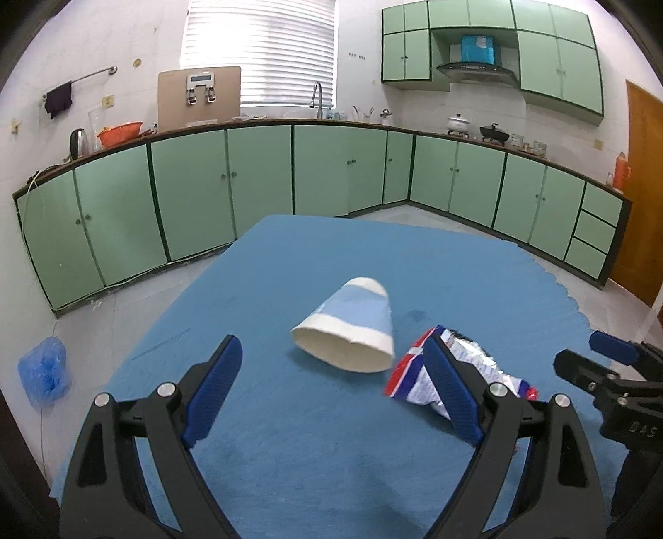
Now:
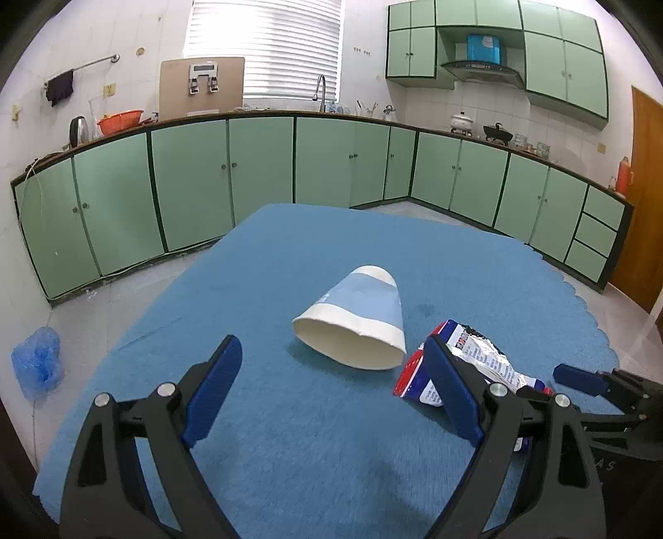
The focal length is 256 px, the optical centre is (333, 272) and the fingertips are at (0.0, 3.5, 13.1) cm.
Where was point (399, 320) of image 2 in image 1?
[389, 327]
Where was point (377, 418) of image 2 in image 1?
[369, 417]
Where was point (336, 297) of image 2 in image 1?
[330, 308]
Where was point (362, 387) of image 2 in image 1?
[355, 388]
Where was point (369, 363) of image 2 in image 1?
[361, 367]
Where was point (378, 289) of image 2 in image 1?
[369, 299]
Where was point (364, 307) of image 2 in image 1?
[356, 316]
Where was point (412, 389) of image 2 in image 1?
[401, 390]
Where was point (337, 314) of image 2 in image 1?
[331, 323]
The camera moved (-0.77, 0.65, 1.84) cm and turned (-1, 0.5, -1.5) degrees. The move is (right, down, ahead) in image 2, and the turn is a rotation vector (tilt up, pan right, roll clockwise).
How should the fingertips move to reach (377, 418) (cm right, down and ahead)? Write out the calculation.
Same point in image 1: (369, 417)
Lens distortion: too large to triangulate
Depth: about 14.6 cm
Right of the camera: about 2.9 cm
Down from the camera: about 9.6 cm
Offset = (right, down, depth) - fingertips = (2.9, 9.6, 14.6) - (0.0, 3.5, 13.1) = (2.9, 6.1, 1.5) cm
Between the fingers? no
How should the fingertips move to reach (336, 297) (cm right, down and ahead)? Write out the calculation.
Same point in image 1: (330, 308)
Lens distortion: small
Without the rotation = (330, 308) rotated by (1, -0.5, 1.5) degrees = (327, 303)
Disparity in x = 327 - 336 = -9 px, too small to triangulate
Depth: about 19.4 cm
Right of the camera = (x - centre x) * depth / focal length = (336 - 333) * 19.4 / 256 = 0.2 cm
Down from the camera = (y - centre y) * depth / focal length = (297 - 272) * 19.4 / 256 = 1.9 cm
Offset = (right, down, depth) - fingertips = (0.2, 1.9, 19.4) - (0.0, 3.5, 13.1) = (0.2, -1.6, 6.3) cm
Between the fingers? no
